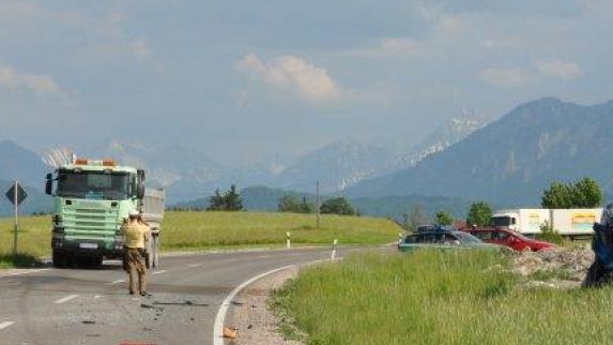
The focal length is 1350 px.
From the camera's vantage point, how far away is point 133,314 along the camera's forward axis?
24.5 metres

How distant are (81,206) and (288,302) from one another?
557 inches

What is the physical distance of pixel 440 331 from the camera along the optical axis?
18.4m

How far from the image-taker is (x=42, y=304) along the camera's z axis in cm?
2582

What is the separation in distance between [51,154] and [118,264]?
5.86 metres

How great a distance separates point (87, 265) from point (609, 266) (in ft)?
67.1

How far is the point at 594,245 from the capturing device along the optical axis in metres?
29.9

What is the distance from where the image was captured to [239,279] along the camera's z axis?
41071 mm

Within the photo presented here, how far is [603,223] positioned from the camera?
2948 centimetres

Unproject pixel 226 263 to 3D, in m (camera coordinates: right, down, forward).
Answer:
(-3.26, 3.68, 54.61)

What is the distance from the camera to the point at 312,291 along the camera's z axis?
97.7ft

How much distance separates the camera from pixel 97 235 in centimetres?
4075

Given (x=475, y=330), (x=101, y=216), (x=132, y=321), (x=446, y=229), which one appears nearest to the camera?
(x=475, y=330)

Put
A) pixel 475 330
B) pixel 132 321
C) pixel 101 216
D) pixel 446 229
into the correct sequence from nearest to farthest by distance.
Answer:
pixel 475 330, pixel 132 321, pixel 101 216, pixel 446 229

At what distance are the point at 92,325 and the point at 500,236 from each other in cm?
3337

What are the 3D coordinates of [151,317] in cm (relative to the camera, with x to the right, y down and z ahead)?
(-278, 260, 2396)

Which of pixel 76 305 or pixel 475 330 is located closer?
pixel 475 330

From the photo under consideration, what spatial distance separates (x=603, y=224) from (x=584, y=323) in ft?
34.7

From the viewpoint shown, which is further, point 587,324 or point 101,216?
point 101,216

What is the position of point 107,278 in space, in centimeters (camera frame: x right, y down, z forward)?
(-556, 295, 3733)

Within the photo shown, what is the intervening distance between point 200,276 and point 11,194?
906cm

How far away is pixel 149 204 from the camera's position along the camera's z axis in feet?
145

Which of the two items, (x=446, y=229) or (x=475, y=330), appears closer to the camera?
(x=475, y=330)
